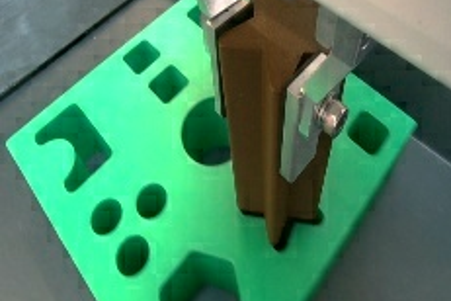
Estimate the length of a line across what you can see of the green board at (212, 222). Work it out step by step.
Actual span ≈ 23.9 cm
Endpoints: (42, 111), (313, 289)
Span in the image = √((313 - 42)² + (289 - 111)²) = 324 px
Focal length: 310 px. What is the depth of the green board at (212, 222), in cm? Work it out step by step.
Depth = focal length × actual span / span in the image = 310 × 23.9 / 324 = 22.9 cm
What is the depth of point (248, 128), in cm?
15.2
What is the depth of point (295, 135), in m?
0.12
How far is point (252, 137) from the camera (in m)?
0.15
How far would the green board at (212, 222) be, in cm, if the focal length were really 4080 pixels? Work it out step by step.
Depth = focal length × actual span / span in the image = 4080 × 23.9 / 324 = 301.0 cm
